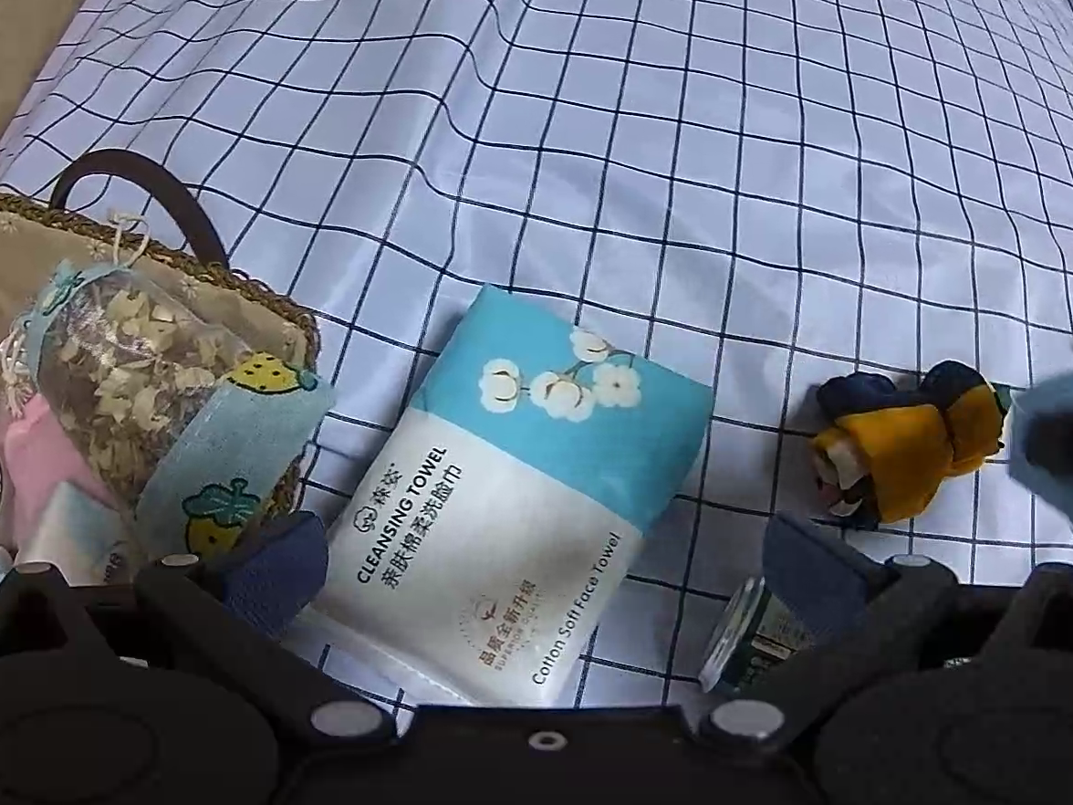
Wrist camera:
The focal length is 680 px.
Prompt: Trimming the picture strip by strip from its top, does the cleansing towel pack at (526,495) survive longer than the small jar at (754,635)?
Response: no

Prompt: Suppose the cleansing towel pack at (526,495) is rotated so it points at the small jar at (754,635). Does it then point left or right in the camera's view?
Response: right

